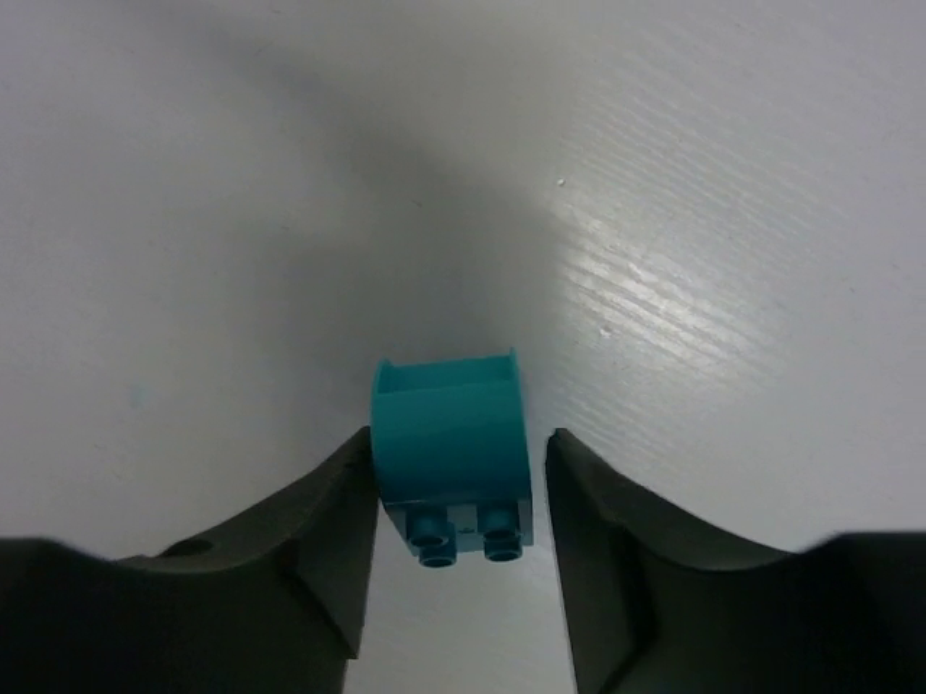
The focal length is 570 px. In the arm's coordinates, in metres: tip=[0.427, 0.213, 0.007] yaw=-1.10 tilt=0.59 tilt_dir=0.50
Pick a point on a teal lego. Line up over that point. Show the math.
Teal lego: at (452, 463)
Where the gripper would land: (462, 439)
Gap right in the picture ~ -0.001 m
Gap up in the picture ~ 0.009 m (measured parallel to the ground, though from here the point appears below the landing spot)
Picture right, in the arm's axes = (cos(yaw), sin(yaw)) = (cos(-1.10), sin(-1.10)) = (0.454, -0.891)
Picture up, in the arm's axes = (-sin(yaw), cos(yaw)) = (0.891, 0.454)
Move = gap right * picture right + gap up * picture up = -0.001 * (0.454, -0.891) + 0.009 * (0.891, 0.454) = (0.008, 0.005) m
Goal = tip + move = (0.427, 0.213) + (0.008, 0.005) = (0.435, 0.218) m
Length of the move = sqrt(0.008**2 + 0.005**2) = 0.009 m
Lined up before the move (within 0.02 m)? 0.009 < 0.02, so yes
